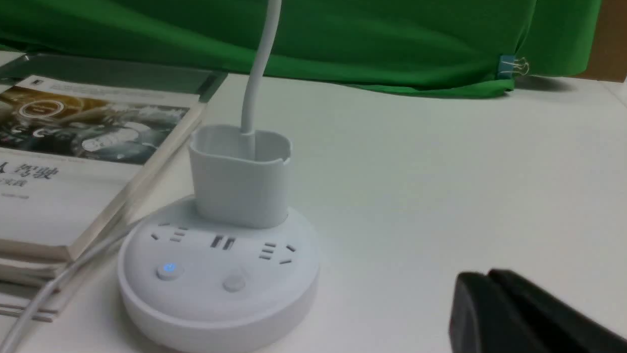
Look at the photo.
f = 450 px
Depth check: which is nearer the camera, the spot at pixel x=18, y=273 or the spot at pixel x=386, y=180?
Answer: The spot at pixel x=18, y=273
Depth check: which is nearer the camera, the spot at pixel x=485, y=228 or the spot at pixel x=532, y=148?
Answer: The spot at pixel x=485, y=228
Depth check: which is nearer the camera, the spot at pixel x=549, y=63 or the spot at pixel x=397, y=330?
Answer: The spot at pixel x=397, y=330
